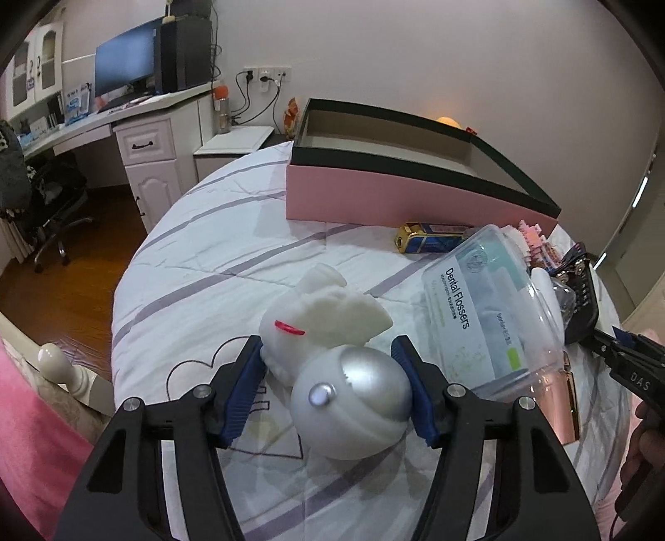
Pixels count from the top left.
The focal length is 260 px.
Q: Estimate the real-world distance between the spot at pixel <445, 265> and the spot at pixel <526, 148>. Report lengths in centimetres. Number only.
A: 180.0
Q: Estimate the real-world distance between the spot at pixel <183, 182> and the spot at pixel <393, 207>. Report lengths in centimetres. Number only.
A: 105.7
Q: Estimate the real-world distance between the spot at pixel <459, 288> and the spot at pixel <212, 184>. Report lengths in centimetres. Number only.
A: 23.0
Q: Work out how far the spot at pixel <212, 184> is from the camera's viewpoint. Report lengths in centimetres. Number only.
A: 22.2
